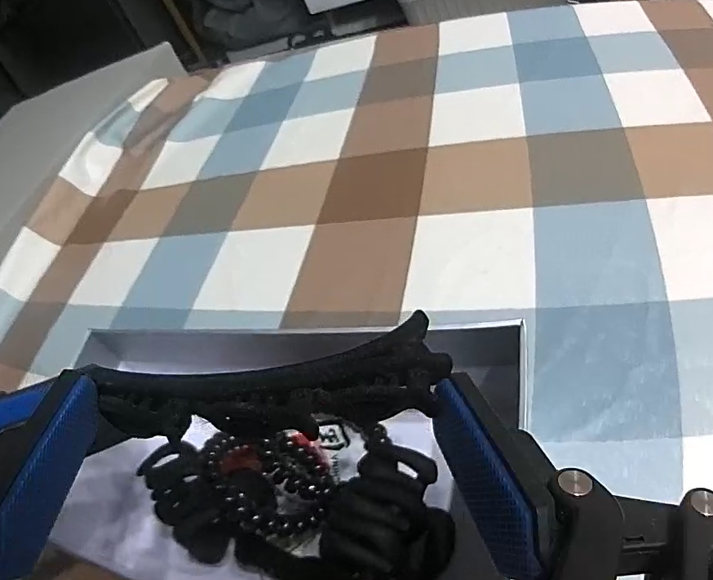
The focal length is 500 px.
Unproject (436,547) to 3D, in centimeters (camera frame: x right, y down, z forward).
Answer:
(3.0, 8.9, 15.7)

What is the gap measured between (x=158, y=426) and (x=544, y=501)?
91mm

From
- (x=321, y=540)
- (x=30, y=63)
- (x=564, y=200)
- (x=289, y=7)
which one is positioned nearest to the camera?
(x=321, y=540)

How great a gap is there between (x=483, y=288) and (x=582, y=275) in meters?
0.049

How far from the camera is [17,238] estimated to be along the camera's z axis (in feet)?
1.233

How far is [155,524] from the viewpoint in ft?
0.658

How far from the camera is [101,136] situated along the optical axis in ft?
1.472

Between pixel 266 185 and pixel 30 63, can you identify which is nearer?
pixel 266 185

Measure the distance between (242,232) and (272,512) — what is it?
203 millimetres

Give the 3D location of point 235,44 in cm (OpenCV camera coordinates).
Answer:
(-43.8, -93.1, 171.0)

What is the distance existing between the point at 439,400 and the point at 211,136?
0.376 metres

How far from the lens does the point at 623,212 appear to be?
9.10 inches

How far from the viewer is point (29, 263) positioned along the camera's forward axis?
37.6cm

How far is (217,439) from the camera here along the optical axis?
0.181 meters

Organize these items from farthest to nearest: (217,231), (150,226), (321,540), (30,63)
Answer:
(30,63), (150,226), (217,231), (321,540)

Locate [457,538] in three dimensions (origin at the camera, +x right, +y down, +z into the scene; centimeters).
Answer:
(3.9, 8.9, 16.4)

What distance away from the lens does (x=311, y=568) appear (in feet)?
0.510

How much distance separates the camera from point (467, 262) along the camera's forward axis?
0.247m

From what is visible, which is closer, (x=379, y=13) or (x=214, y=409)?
(x=214, y=409)

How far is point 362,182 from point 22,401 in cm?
23.1

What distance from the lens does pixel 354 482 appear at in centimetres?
14.8

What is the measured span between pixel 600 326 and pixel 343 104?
27.0 centimetres
